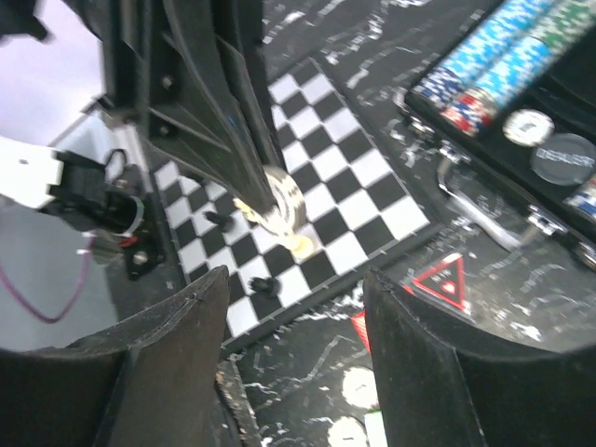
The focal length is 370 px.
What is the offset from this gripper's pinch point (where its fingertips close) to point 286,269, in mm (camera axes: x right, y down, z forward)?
(-12, 28, 266)

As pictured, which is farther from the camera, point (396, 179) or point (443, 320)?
point (396, 179)

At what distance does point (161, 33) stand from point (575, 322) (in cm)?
37.2

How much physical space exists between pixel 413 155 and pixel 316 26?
10.67 inches

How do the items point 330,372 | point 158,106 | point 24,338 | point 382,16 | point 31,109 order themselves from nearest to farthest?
point 158,106 → point 330,372 → point 382,16 → point 24,338 → point 31,109

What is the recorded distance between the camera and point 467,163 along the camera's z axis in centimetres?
36.1

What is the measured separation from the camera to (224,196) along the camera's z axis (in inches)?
19.14

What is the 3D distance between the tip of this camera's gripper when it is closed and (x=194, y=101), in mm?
103

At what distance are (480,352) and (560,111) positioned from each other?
38.8 centimetres

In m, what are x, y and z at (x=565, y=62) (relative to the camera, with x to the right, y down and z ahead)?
(0.263, -0.162, 0.355)

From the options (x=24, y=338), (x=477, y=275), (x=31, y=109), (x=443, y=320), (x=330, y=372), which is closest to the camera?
(x=443, y=320)

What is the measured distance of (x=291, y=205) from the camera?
18.3 centimetres

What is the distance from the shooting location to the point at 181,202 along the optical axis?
0.516 meters

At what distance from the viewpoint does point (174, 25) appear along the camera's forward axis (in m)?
0.148

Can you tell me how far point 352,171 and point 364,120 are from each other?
0.067 meters

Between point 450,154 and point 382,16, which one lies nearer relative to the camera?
point 450,154

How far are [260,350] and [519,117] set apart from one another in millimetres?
373

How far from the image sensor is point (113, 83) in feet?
0.592

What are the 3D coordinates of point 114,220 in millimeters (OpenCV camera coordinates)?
(-261, -10, 514)

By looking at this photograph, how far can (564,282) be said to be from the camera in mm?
319

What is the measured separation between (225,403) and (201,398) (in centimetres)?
36.0

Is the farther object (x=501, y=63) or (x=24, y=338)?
(x=24, y=338)

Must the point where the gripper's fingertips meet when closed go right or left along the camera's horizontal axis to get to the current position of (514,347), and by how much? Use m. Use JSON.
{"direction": "right", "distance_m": 0.042}

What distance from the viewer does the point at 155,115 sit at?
189 mm

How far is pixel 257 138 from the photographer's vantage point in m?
0.188

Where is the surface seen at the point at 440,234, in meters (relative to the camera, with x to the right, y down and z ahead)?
(0.146, 0.007, 0.375)

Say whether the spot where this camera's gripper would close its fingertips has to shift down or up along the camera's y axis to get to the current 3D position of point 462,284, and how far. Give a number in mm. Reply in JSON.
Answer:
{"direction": "down", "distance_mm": 35}
